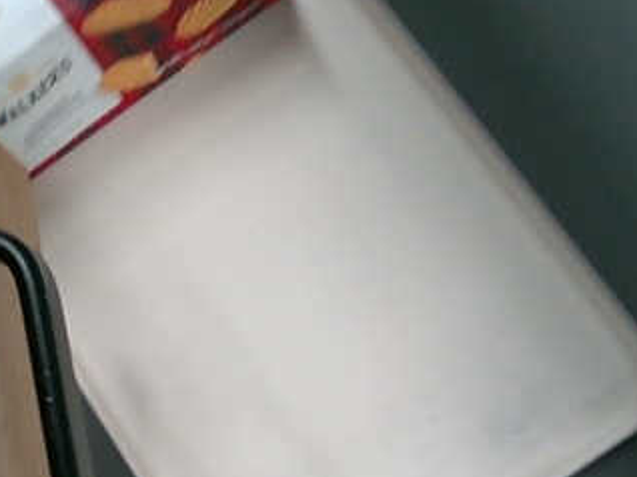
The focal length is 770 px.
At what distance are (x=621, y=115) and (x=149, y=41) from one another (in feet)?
0.89

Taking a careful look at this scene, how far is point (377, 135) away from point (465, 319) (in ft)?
0.39

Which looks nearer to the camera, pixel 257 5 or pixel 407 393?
pixel 407 393

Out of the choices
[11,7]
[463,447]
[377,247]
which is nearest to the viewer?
[11,7]

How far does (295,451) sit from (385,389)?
0.204 feet

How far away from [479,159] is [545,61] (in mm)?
71

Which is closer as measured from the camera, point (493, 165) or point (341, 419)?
point (341, 419)

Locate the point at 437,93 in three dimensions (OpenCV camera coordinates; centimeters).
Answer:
(6.9, -8.4, 47.6)

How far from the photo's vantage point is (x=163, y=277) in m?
0.46

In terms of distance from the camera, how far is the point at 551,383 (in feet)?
1.43

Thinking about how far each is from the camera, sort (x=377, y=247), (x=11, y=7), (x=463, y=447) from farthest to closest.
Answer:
(x=377, y=247) > (x=463, y=447) > (x=11, y=7)

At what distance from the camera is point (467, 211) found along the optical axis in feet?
1.51

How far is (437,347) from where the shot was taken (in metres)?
0.44

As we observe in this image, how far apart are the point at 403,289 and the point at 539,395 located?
9.5 centimetres

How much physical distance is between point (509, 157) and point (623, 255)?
8.4cm

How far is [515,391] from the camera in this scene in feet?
1.43

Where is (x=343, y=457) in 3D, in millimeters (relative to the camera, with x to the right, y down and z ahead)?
(14, 124, 429)

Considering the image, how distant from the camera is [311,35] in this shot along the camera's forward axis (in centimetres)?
48.7

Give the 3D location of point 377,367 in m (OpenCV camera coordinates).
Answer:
(0.033, 0.074, 0.440)

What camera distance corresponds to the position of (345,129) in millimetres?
473

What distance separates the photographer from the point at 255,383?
44.0 cm

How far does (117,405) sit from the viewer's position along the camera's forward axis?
43.8cm

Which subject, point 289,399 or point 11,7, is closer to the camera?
point 11,7
